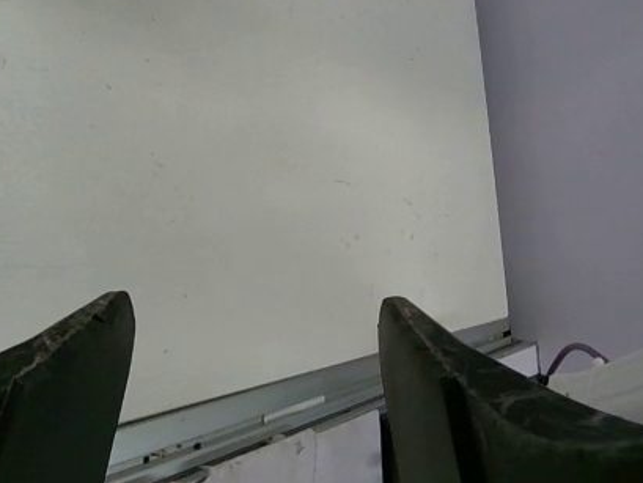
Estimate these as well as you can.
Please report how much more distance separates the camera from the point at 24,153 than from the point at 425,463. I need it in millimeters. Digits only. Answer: 215
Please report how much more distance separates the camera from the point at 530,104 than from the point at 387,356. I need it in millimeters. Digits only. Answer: 710
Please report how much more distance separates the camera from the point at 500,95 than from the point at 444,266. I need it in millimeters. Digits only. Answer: 184
